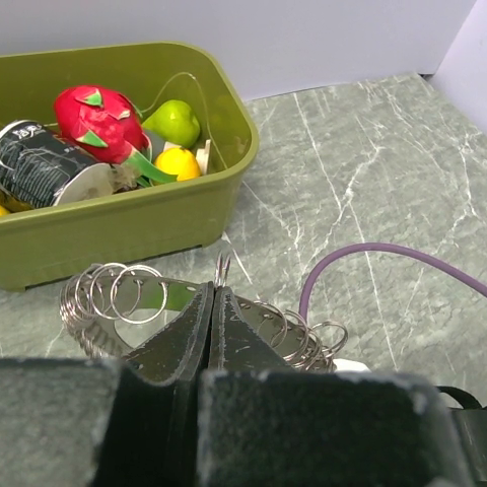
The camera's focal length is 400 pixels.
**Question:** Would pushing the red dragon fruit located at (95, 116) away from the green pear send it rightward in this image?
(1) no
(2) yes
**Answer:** (1) no

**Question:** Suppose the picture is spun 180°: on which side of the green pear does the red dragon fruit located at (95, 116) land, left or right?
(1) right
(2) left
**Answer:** (1) right

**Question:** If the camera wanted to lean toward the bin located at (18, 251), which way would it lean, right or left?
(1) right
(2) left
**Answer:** (2) left

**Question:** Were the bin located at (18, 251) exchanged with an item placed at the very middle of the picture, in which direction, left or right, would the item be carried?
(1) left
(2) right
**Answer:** (1) left

